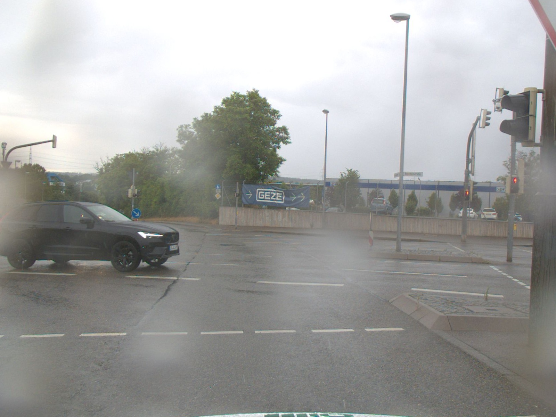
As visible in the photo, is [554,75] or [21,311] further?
[21,311]

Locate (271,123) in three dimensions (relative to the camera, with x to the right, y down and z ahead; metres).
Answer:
(-0.64, -7.66, 52.76)

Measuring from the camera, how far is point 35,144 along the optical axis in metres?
41.3

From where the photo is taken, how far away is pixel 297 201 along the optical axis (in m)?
41.5

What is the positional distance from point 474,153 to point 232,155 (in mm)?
24367

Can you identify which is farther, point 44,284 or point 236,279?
point 236,279

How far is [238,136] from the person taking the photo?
154 feet

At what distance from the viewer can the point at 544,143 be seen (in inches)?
251

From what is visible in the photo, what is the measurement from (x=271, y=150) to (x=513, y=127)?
43064mm

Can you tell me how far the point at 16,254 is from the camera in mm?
14110

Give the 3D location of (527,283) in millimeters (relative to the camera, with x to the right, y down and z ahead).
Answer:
(5640, 1609, 12693)

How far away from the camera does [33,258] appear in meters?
14.0

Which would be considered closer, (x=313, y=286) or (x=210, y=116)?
(x=313, y=286)

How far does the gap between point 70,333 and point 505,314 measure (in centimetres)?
562

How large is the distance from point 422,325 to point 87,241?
30.0ft

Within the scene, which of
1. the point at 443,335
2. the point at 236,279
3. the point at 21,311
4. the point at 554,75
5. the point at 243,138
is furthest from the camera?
the point at 243,138

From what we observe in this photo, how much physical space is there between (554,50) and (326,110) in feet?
108

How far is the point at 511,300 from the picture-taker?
904 cm

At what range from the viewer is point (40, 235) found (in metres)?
14.0

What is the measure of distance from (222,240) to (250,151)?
21946 mm

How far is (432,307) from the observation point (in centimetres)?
795

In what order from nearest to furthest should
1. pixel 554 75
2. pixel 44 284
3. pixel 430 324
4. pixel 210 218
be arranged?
pixel 554 75 → pixel 430 324 → pixel 44 284 → pixel 210 218

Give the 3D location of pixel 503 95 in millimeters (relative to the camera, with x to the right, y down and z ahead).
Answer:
(2628, -1252, 6527)
